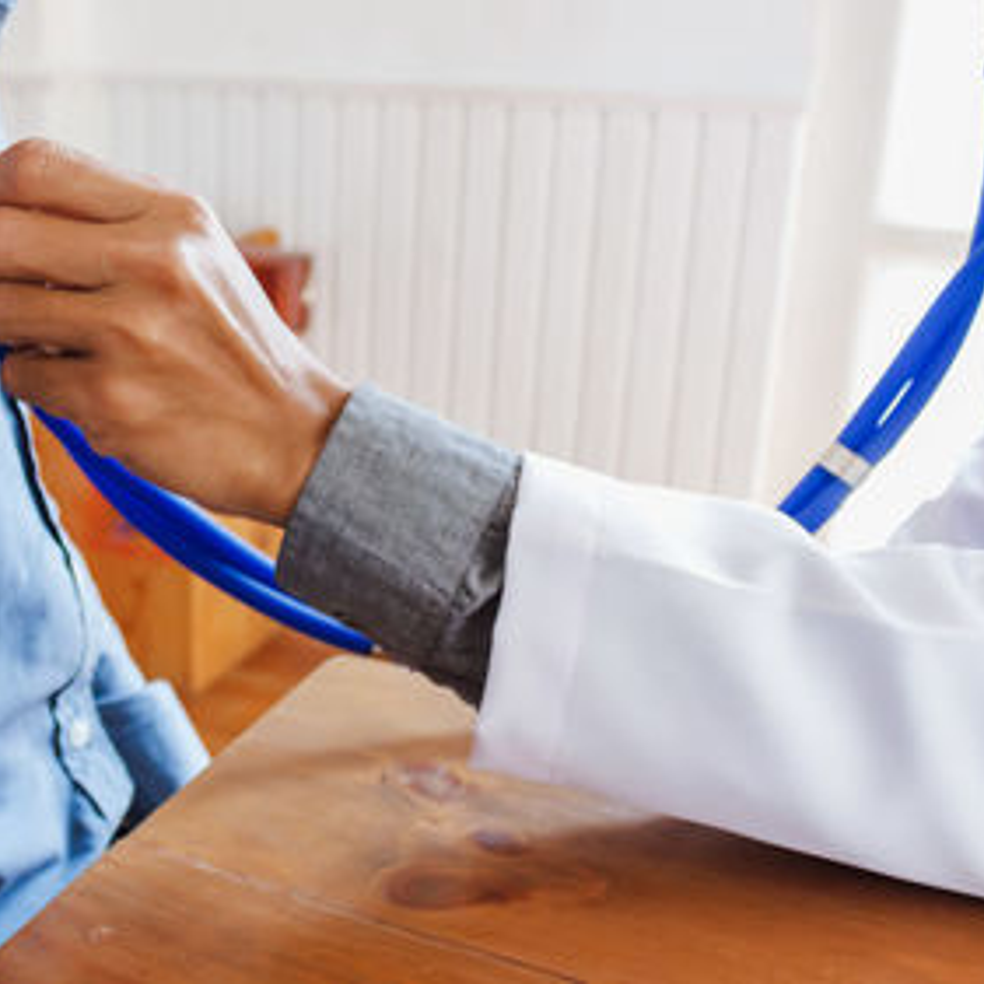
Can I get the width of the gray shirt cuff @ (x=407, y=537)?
9.6 cm

